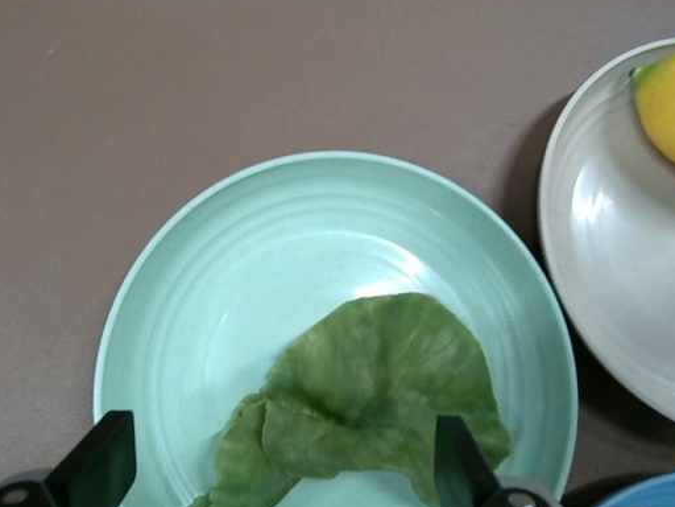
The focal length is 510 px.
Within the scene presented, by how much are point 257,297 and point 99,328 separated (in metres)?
0.072

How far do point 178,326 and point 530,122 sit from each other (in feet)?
0.676

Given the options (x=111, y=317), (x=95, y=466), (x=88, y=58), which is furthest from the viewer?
(x=88, y=58)

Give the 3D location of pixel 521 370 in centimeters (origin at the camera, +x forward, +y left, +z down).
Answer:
(23.2, -8.2, 5.2)

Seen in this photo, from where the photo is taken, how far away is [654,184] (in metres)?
0.268

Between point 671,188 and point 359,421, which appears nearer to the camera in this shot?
point 359,421

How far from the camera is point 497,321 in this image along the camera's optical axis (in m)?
0.237

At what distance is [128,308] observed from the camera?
0.686ft

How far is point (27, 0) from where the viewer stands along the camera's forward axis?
251 mm

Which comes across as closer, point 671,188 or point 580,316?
point 580,316

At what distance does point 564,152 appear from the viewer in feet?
0.840

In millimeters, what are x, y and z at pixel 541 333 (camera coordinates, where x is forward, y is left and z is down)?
(229, -90, 35)

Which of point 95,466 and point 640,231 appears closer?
point 95,466

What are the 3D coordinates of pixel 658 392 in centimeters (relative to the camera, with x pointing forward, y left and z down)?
(23.8, -14.6, 6.4)

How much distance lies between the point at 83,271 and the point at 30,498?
144 millimetres

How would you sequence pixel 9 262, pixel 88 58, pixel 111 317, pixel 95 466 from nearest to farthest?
1. pixel 95 466
2. pixel 111 317
3. pixel 9 262
4. pixel 88 58

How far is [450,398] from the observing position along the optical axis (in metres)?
0.227

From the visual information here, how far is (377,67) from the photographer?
0.877ft

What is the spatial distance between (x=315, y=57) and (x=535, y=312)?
0.166 meters

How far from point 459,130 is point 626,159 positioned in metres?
0.088

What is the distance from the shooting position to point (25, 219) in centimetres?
23.0

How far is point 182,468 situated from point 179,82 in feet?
0.592

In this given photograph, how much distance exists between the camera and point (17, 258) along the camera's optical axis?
0.744 ft
